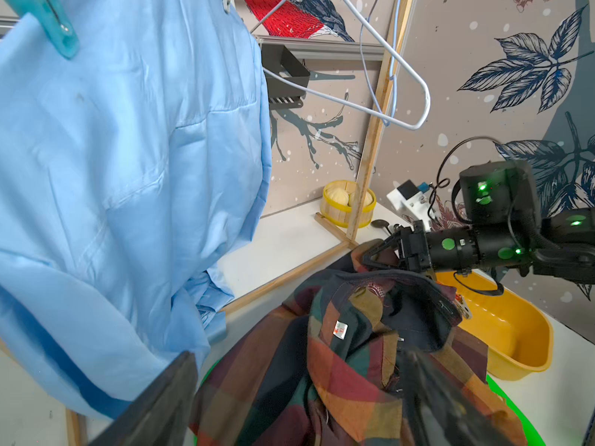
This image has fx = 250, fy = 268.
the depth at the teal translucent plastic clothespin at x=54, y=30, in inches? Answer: Roughly 4.7 in from the viewpoint.
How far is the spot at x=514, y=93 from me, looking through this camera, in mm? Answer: That's 565 mm.
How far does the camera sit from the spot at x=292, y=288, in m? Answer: 0.561 m from the camera.
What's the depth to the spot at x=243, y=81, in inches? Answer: The spot at x=243, y=81 sits about 14.0 in away.
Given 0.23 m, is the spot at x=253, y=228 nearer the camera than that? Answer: no
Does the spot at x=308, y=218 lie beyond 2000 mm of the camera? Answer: no
